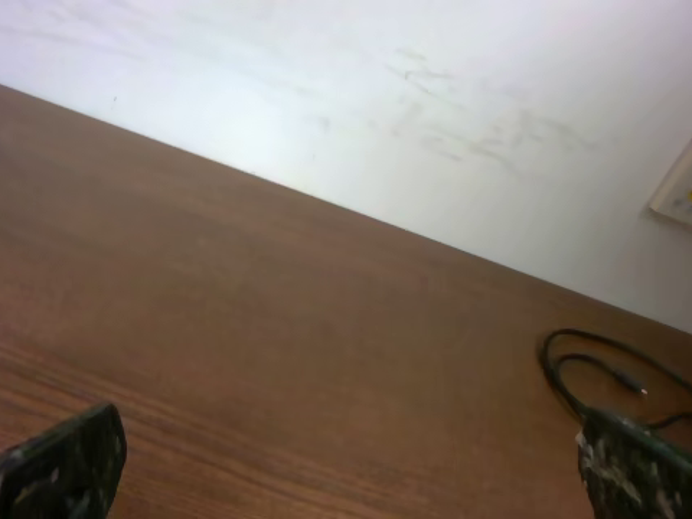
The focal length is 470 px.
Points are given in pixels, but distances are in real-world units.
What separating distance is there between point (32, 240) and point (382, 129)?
0.394m

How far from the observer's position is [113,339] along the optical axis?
0.315m

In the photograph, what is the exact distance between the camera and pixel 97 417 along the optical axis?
86mm

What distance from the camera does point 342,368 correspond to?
364mm

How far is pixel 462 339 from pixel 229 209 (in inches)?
11.26

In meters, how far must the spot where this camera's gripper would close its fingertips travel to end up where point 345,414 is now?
0.243

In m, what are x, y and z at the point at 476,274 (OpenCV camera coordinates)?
(0.166, 0.019, 0.591)

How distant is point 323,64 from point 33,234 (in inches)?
14.16

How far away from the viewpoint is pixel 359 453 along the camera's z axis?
0.301 m

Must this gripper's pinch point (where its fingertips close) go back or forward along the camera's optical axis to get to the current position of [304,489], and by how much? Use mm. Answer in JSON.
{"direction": "forward", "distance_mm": 173}

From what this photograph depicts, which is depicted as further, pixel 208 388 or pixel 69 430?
pixel 208 388

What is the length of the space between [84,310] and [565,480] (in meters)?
0.368

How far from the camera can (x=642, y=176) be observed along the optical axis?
0.577 meters

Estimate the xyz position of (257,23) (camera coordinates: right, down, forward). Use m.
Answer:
(-0.104, -0.277, 0.548)

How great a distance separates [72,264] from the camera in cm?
36.6

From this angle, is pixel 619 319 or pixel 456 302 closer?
pixel 456 302

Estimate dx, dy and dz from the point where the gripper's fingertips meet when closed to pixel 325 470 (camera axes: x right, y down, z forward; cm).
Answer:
(-1.4, 9.3, 18.8)

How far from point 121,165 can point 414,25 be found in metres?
0.369

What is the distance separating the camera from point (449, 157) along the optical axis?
59.5cm

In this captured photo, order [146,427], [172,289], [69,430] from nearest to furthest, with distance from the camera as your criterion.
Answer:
[69,430] < [146,427] < [172,289]

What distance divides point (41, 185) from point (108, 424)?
1.453 ft

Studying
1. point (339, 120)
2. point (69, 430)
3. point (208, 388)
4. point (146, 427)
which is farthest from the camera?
point (339, 120)

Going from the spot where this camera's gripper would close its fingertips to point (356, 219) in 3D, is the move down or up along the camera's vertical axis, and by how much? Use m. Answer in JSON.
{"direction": "up", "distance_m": 0.087}

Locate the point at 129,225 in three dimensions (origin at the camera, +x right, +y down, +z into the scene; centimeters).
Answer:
(-20.1, -3.2, 43.7)

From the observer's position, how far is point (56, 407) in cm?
26.2

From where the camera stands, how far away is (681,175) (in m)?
0.564

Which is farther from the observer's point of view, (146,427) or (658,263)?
(658,263)
